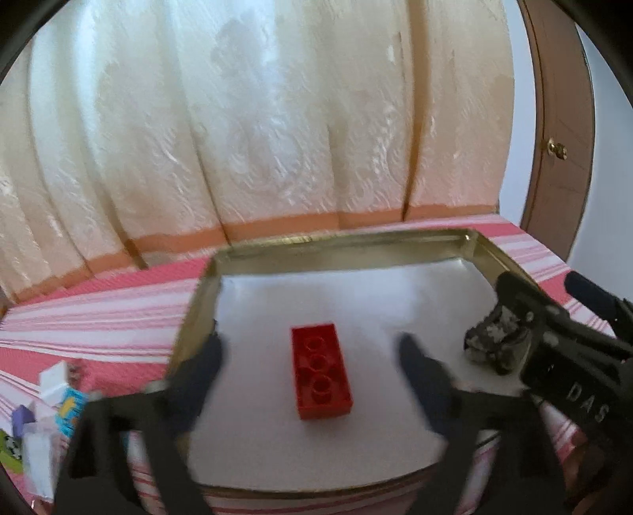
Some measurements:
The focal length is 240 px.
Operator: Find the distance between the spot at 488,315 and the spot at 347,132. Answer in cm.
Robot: I get 25.6 cm.
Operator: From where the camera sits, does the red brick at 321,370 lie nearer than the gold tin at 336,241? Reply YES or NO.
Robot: YES
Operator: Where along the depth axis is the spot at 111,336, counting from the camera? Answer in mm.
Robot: 193 mm from the camera.
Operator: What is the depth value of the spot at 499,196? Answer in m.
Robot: It's 0.370 m away.
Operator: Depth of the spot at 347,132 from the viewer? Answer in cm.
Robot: Around 26.6 cm.
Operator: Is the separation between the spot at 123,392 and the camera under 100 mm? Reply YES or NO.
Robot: NO
